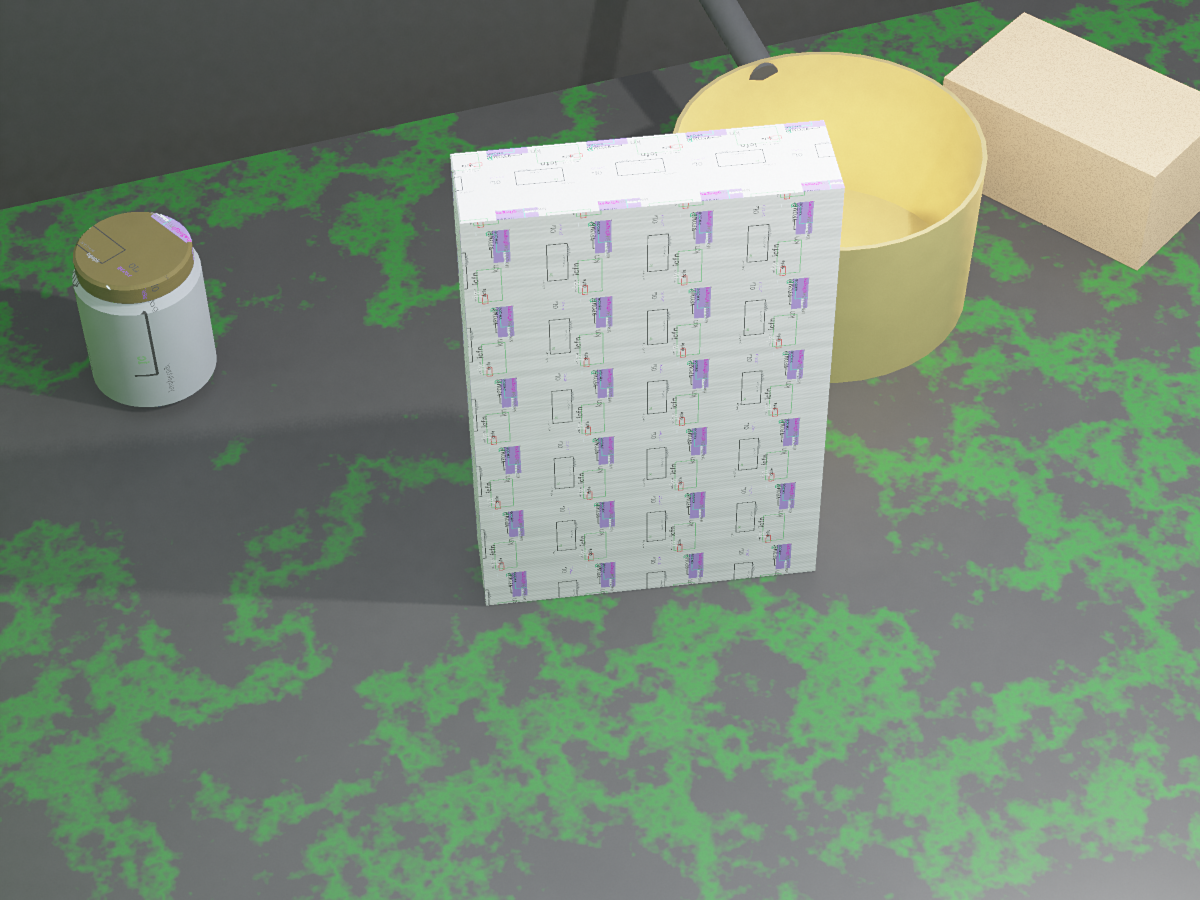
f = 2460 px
Question: More than 1 metre between the camera and the jar near <143, 309>? (yes/no)
Answer: yes

Question: Compare the point at <353, 67> with the point at <863, 258>: which one is closer to the camera?
Answer: the point at <863, 258>

Question: Give me the range from the camera to the box near <648, 356>. [meters]
Answer: 1.32 metres

Question: Who is nearer to the camera, the point at <746, 437> or the point at <1042, 168>?
Answer: the point at <746, 437>

Question: Find the depth of the point at <614, 544>. [meters]
Answer: 1.42 metres

Question: Let me know the depth of the point at <705, 822>. [meters]
Answer: 1.34 metres

Question: How far from the box near <648, 356> is the point at <705, 822> in meters?
Answer: 0.26 metres

